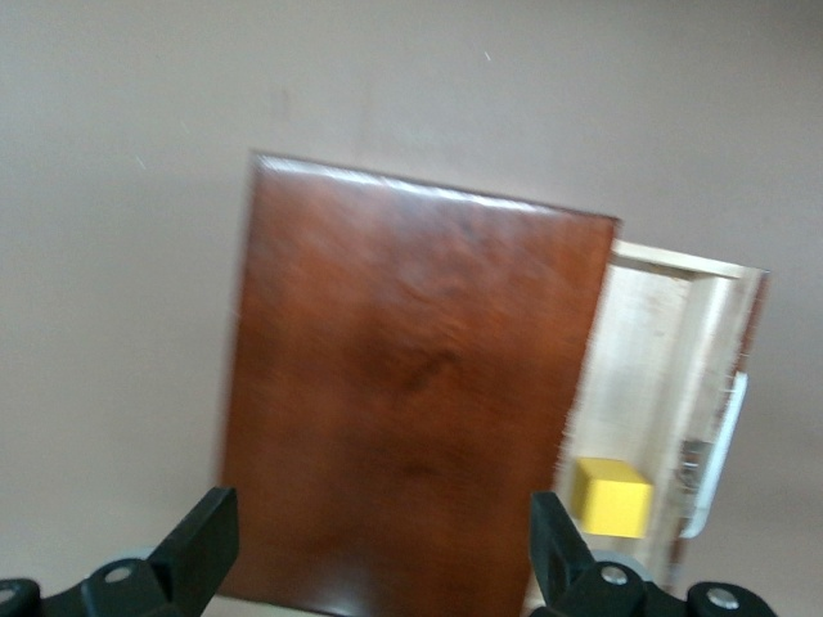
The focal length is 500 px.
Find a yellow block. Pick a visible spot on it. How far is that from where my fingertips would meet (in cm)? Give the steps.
Where the fingertips would meet: pixel (384, 502), depth ≈ 16.4 cm
Yellow block: pixel (612, 495), depth ≈ 41.0 cm
Forward = object depth - fingertip depth = 41.0 - 16.4 = 24.6 cm
Right of the fingertips ≈ 17.4 cm
Down from the fingertips ≈ 8.8 cm
Total distance = √(forward² + right² + down²) = √(24.6² + 17.4² + 8.8²) = 31.4 cm
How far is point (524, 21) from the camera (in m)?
0.516
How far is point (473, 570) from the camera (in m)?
0.385
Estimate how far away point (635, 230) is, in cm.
54.6
